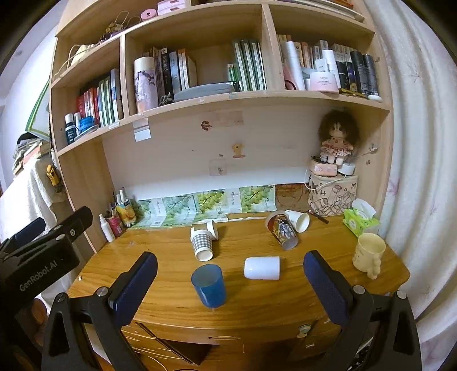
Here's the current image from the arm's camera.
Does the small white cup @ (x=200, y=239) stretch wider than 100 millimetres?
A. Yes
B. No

B.

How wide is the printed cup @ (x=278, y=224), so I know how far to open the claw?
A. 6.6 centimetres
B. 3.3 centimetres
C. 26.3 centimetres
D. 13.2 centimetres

A.

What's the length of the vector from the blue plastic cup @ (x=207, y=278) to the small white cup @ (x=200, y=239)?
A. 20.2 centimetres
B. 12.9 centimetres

A.

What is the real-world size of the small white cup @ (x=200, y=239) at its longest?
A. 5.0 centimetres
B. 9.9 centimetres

B.

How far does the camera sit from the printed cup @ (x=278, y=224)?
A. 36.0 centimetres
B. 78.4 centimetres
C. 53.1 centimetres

C.

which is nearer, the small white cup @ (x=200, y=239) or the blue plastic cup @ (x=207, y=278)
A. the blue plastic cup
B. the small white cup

A.

